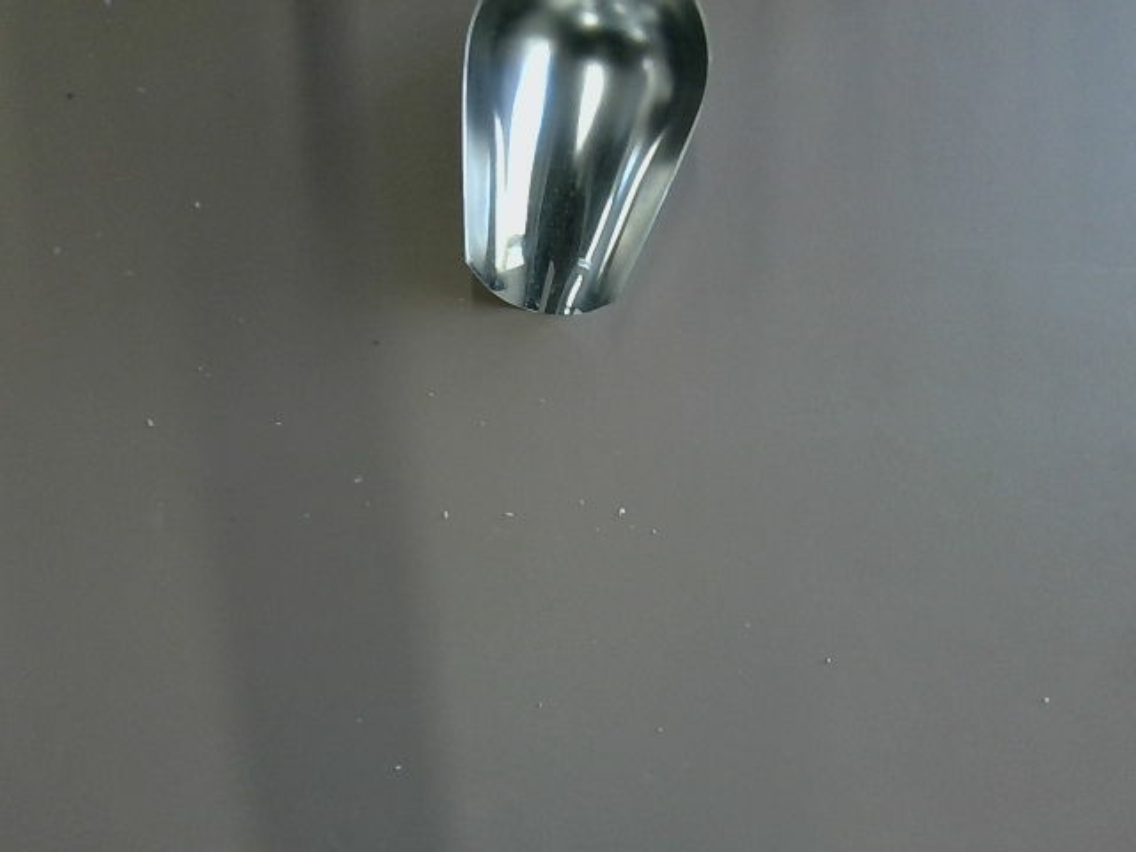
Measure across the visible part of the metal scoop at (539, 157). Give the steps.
True size: about 8.8 cm
Opposite edges: (464, 157), (680, 157)
Size in the image = 680 - 464 = 216 px
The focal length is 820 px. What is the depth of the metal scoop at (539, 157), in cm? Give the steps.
Depth = focal length * true size / size in the image = 820 * 8.8 / 216 = 33.4 cm
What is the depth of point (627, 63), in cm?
33.3
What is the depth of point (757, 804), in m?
0.392
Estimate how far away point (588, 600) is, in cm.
38.1
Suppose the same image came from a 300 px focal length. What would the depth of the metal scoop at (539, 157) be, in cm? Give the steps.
Depth = focal length * true size / size in the image = 300 * 8.8 / 216 = 12.2 cm
